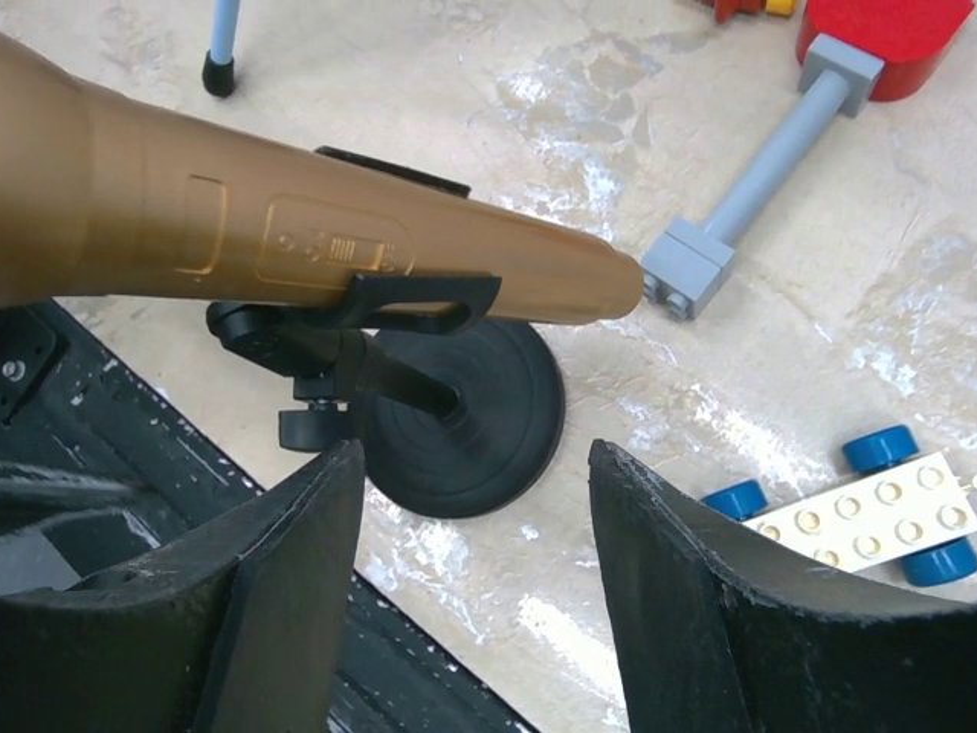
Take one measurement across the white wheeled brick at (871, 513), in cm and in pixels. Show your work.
Real span: about 3.2 cm
Opposite edges: (859, 479), (889, 561)
Span in the image = sqrt((889 - 859)^2 + (561 - 479)^2) = 87 px
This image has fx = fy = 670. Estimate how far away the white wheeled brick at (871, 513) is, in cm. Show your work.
Distance from the camera = focal length * real span / span in the image = 670 * 3.2 / 87 = 24.6 cm
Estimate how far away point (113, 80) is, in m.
0.47
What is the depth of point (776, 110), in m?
0.33
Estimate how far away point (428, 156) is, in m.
0.38
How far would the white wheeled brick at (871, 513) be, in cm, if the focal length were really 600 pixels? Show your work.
Distance from the camera = focal length * real span / span in the image = 600 * 3.2 / 87 = 22.1 cm
